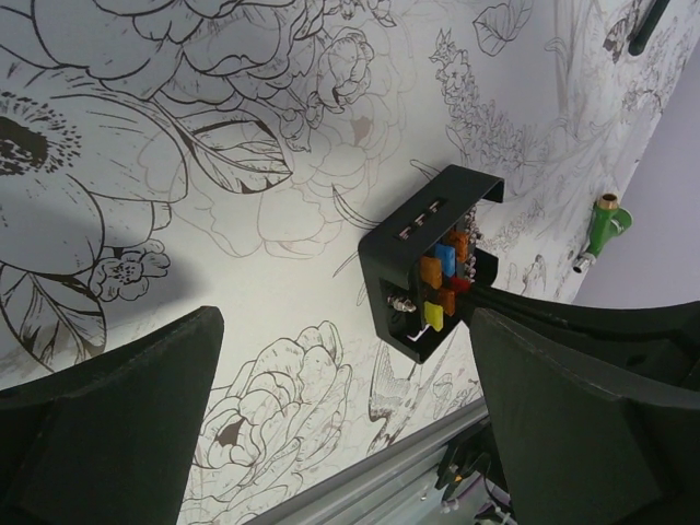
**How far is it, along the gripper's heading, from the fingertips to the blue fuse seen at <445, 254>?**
6.7 centimeters

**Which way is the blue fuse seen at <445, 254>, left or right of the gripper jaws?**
Right

